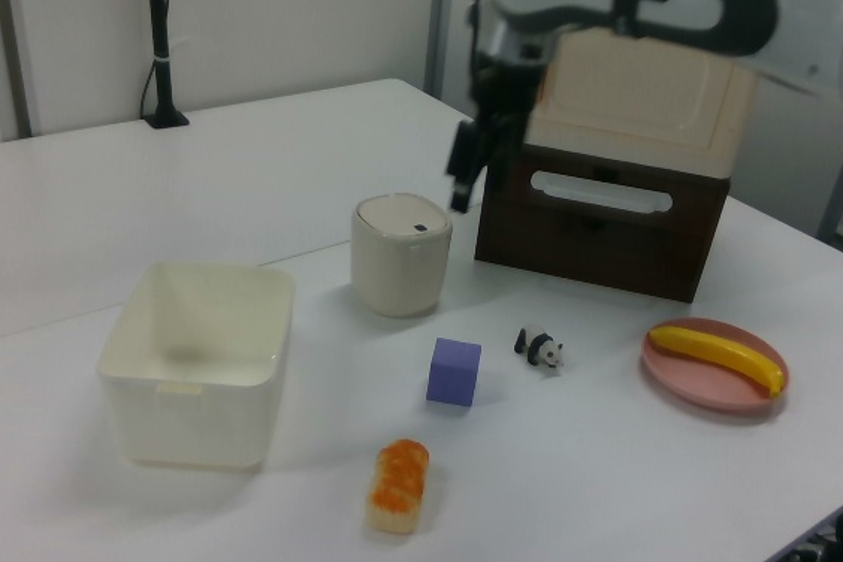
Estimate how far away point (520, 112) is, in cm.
94.6
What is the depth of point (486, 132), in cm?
95.0
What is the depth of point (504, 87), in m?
0.928
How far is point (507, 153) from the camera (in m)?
1.043
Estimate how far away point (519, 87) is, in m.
0.929
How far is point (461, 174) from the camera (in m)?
0.946
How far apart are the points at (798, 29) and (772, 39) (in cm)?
1.9
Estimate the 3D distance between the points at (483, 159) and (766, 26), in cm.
35.6
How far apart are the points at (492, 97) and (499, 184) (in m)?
0.145
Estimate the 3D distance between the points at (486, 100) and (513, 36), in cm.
7.3
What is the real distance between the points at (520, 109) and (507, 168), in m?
0.113
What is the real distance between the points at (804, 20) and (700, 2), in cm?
7.4
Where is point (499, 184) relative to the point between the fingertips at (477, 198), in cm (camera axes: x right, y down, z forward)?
2.8, -1.9, 2.9
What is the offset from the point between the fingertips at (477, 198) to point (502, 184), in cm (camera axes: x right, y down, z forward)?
3.1, -1.9, 2.7
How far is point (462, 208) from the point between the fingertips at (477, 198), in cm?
5.3
